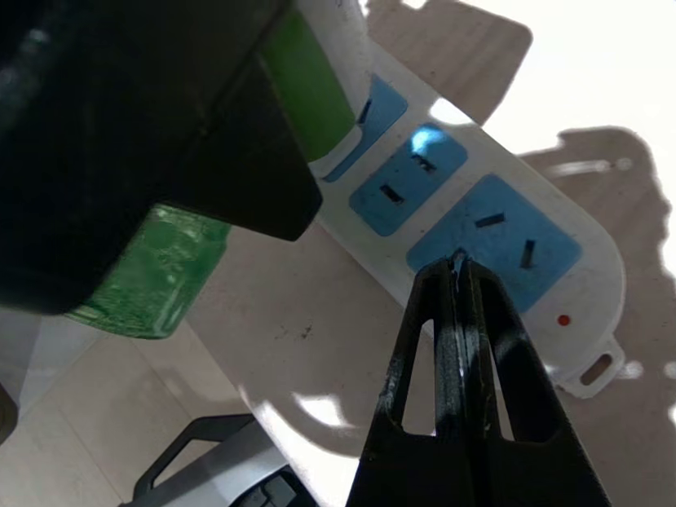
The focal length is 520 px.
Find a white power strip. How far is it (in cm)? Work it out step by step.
Pixel: (426, 168)
Edge pixels: (356, 148), (623, 362)
Span in the image = √((623 − 356)² + (362 − 148)²) = 342 px
True span ≈ 10.6 cm
Distance = focal length × true span / span in the image = 520 × 10.6 / 342 = 16.1 cm
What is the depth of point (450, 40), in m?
0.200
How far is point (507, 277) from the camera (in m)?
0.149
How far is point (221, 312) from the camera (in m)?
0.192
